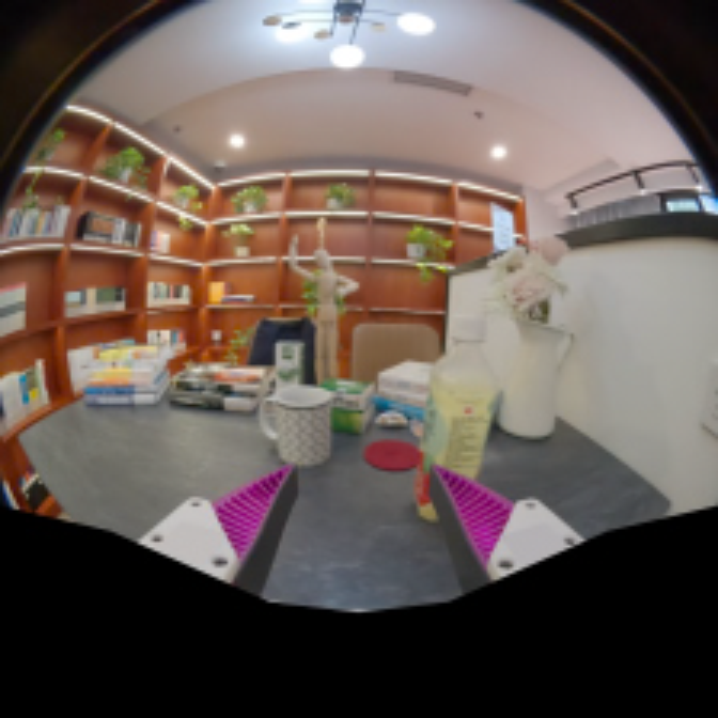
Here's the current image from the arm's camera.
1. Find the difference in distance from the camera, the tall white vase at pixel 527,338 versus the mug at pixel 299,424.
about 0.082 m
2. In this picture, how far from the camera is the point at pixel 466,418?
about 0.220 m
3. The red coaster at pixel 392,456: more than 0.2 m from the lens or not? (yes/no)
yes
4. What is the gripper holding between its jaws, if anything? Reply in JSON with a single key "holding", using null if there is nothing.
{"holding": null}
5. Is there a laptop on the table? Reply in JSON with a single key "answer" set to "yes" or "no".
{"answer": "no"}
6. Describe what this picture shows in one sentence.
A fisheye view over a gripper's two jaws shows a dark grey table with a patterned mug, a bottle, books and a vase of flowers, in a room lined with wooden bookshelves.
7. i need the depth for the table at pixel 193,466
about 0.317 m
